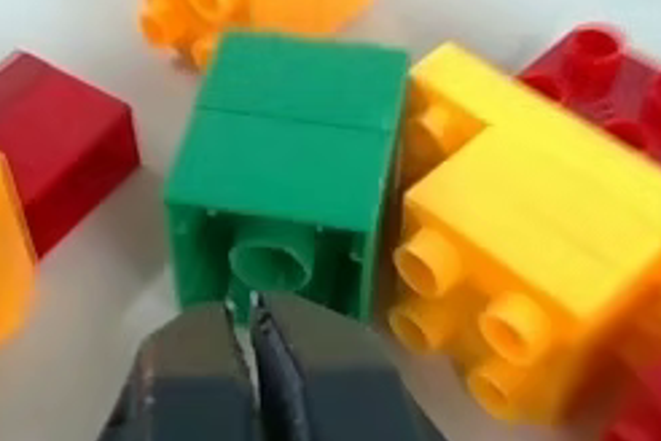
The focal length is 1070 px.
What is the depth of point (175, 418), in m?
0.071
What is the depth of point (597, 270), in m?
0.136
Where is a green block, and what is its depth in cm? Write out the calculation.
Location: (286, 170)
Edges: (176, 161), (388, 196)
Size in the image = sqrt((388 - 176)^2 + (196 - 161)^2) = 215 px
True size: about 3.0 cm
Distance from the camera = focal length * true size / size in the image = 1070 * 3.0 / 215 = 14.9 cm
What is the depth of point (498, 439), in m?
0.151
